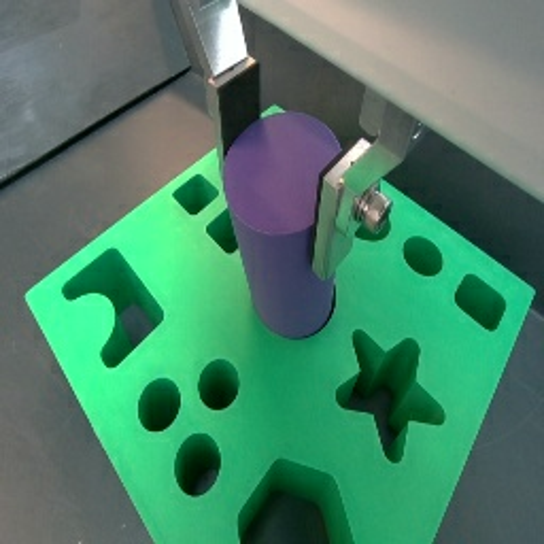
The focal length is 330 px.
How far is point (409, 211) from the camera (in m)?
0.24
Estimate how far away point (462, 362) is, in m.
0.18
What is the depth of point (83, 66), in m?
0.36
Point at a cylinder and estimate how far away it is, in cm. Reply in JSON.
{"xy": [290, 256], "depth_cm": 13.7}
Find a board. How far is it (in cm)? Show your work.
Position in the image: (202, 298)
Opposite edges: (36, 321), (489, 400)
Size in the image = √((489 - 36)² + (400 - 321)²) = 460 px
Actual size ≈ 25.6 cm
Distance = focal length × actual size / size in the image = 330 × 25.6 / 460 = 18.4 cm
